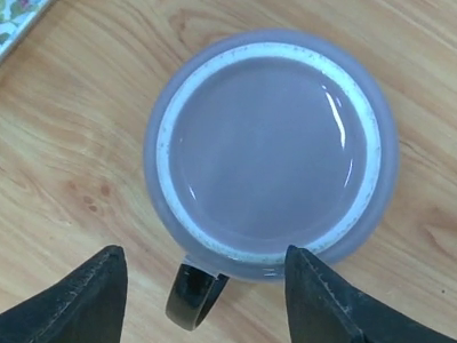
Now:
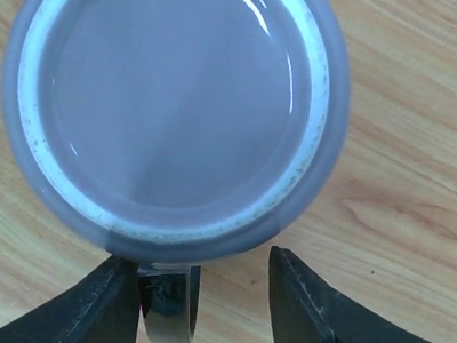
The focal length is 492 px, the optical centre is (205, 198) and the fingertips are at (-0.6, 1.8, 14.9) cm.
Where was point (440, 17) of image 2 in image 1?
out of view
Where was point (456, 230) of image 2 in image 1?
out of view
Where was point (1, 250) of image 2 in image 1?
[132, 222]
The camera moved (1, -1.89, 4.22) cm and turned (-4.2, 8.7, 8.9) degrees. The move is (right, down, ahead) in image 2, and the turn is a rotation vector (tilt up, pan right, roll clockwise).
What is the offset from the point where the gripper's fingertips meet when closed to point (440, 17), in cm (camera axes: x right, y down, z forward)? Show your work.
Same point in image 1: out of view, so can't triangulate
Depth by eye ≈ 19.0 cm
Right of the camera = (x - centre x) × depth / focal length = (440 - 205) × 19.0 / 492 = 9.1 cm
Down from the camera = (y - centre y) × depth / focal length = (17 - 198) × 19.0 / 492 = -7.0 cm
Offset = (right, down, depth) - fingertips = (9.1, -7.0, 19.0) - (-0.6, 1.8, 14.9) = (9.7, -8.8, 4.1) cm
Would closing now pinch that exact spot? no
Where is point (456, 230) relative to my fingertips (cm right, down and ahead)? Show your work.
Same point in image 1: out of view, so can't triangulate
Depth by eye ≈ 19.7 cm
Right of the camera = (x - centre x) × depth / focal length = (456 - 205) × 19.7 / 492 = 10.1 cm
Down from the camera = (y - centre y) × depth / focal length = (230 - 198) × 19.7 / 492 = 1.3 cm
Offset = (right, down, depth) - fingertips = (10.1, 1.3, 19.7) - (-0.6, 1.8, 14.9) = (10.7, -0.5, 4.8) cm
Would closing now pinch that exact spot? no
